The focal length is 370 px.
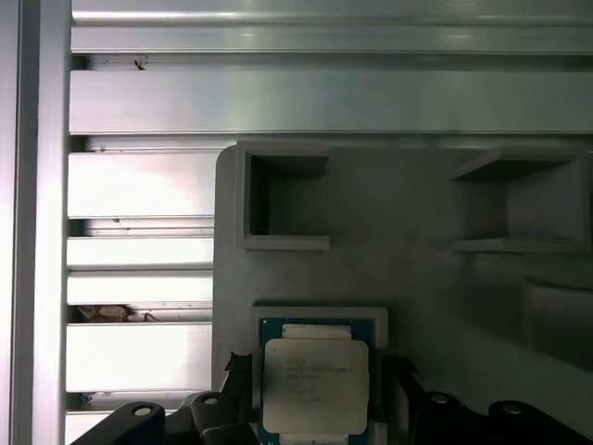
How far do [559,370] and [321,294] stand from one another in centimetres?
11.5

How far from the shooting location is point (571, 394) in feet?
0.544

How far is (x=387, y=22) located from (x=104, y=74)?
0.139m

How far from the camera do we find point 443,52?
0.586ft

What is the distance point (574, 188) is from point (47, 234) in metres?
0.220

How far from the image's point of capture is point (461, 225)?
0.166 metres

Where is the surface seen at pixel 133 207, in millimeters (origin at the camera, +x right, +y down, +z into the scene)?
(-75, -10, 170)

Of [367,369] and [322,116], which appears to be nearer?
[367,369]

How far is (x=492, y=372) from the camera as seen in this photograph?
6.50 inches

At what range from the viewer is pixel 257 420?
0.149m

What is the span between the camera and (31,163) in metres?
0.171

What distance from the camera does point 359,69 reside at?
0.178 m

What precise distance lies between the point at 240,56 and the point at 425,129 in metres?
0.096

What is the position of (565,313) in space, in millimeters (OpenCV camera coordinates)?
(108, 34, 144)

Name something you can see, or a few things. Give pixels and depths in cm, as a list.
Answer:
- shallow square nest (319, 315): 15.3 cm

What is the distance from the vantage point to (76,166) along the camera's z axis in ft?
0.559

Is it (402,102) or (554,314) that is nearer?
(554,314)

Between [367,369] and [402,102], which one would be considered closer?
[367,369]
